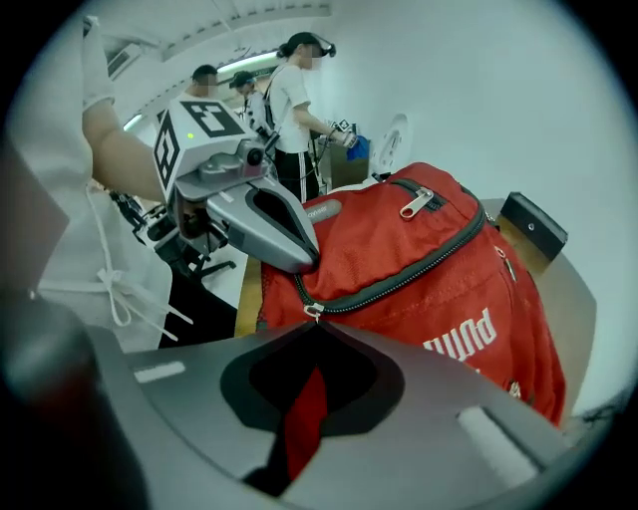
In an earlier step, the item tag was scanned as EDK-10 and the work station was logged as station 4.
I want to know how far the dark zipper track near <399, 274> is from the camera. Measure in cm. Roughly is fine. Answer: 11
Depth estimate for the point at <402, 124>, please. Measure in cm. Roughly is fine. Answer: 76
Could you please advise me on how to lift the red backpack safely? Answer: Please support it from underneath and lift it slowly so that nothing inside shifts suddenly.
Can you tell how far the point at <235, 220> is from the camera in cm? Roughly is fine. Answer: 10
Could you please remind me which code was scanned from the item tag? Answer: The item tag was scanned as EDK-10.
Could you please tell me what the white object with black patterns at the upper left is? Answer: It is a white block with black-and-white square markers, mounted on a gripper device.
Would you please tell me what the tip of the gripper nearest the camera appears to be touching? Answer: It appears to be touching the metal zipper pull at the lower end of the long curved zipper.
Which is further into the scene, the point at <241, 128> or the point at <336, 179>? Answer: point at <336, 179>
